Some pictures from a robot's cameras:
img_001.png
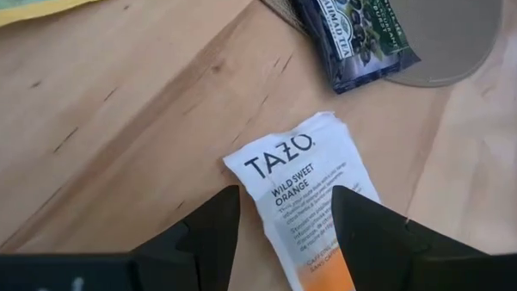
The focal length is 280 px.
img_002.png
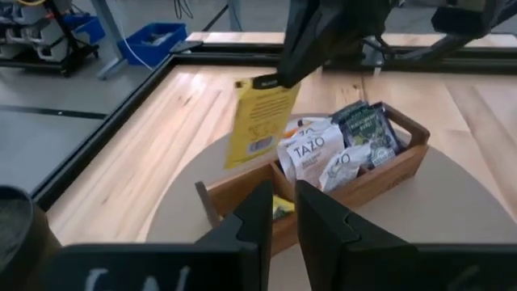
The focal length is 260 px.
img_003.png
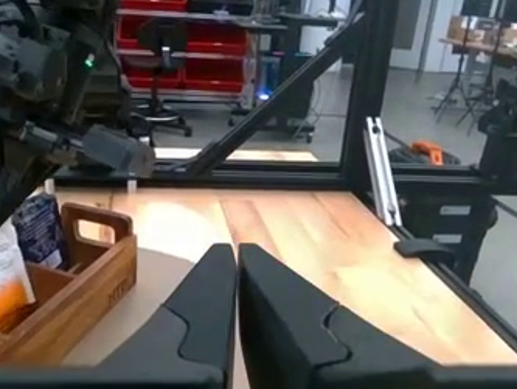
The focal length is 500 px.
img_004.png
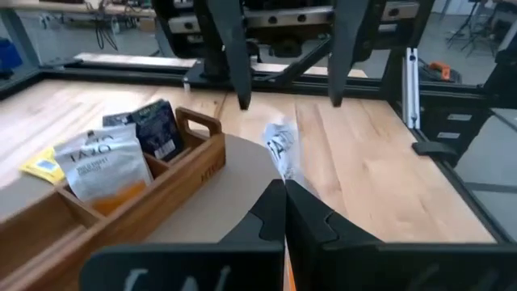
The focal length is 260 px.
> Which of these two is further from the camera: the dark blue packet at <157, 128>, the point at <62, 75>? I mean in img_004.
the point at <62, 75>
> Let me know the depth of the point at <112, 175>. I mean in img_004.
24.8 cm
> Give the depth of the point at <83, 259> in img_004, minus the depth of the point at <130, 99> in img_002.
-25.9 cm
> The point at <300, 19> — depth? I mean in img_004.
17.6 cm
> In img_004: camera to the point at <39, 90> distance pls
50.5 cm
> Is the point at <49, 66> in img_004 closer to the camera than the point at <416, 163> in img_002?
nope
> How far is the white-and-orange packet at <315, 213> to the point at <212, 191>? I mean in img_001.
4.8 cm
